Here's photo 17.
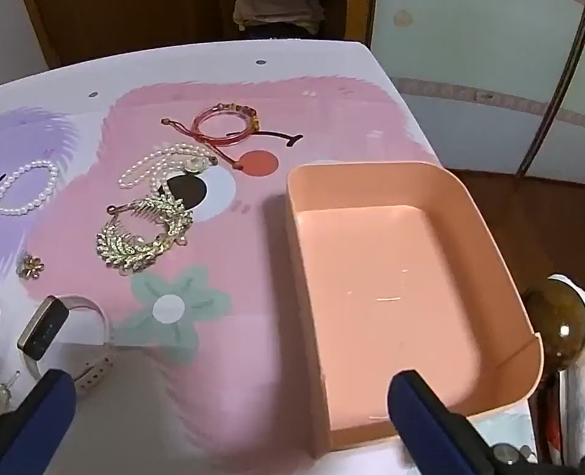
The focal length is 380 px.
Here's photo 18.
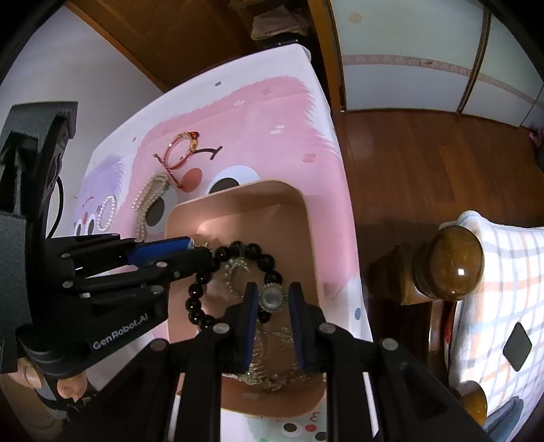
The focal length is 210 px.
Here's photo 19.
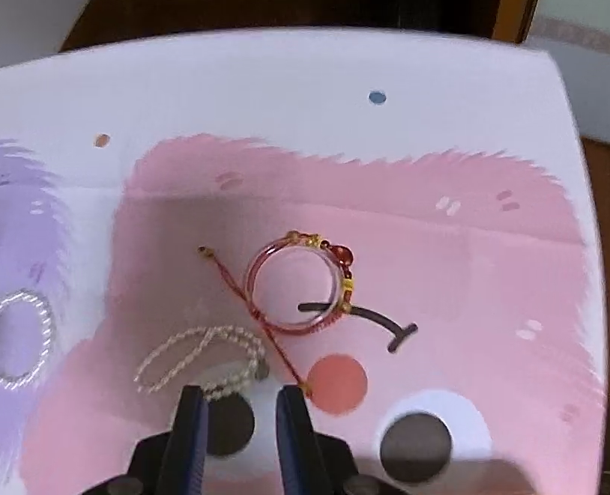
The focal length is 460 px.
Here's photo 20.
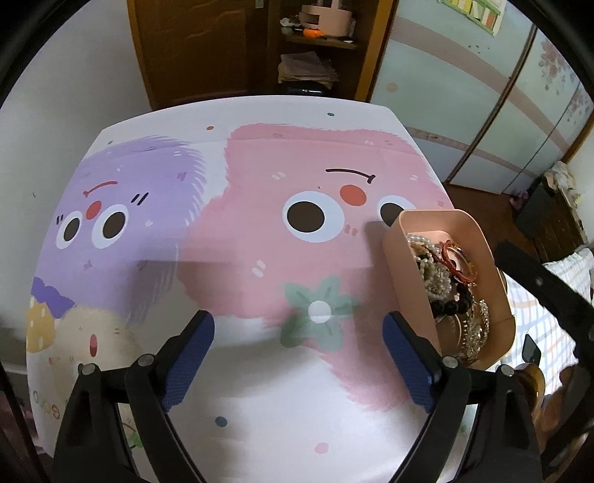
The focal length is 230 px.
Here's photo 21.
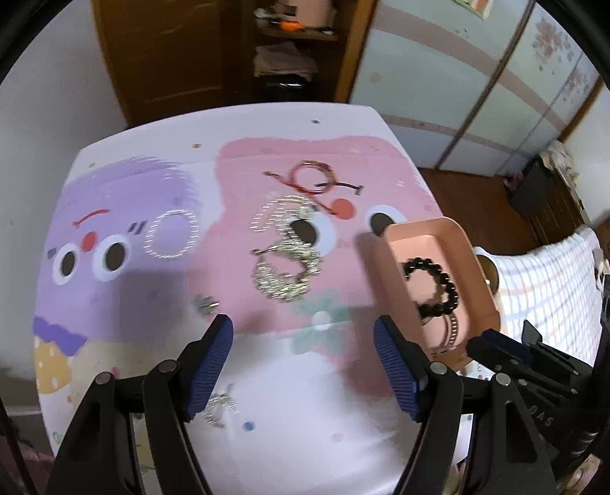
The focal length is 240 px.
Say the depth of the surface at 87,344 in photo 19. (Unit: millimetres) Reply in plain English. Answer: 268 mm.
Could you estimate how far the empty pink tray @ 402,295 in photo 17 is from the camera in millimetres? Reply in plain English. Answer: 243 mm.
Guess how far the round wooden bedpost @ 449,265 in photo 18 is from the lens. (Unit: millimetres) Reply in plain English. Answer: That's 206 mm.
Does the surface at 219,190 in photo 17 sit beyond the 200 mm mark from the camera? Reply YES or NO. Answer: YES
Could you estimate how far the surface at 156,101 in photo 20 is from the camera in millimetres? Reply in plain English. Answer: It's about 1158 mm away.
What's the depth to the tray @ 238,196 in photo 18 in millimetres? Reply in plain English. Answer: The depth is 169 mm.
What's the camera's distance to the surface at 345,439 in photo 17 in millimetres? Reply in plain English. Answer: Roughly 184 mm from the viewpoint.
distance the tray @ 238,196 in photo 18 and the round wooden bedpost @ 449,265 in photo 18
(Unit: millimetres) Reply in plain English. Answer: Looks like 283 mm.
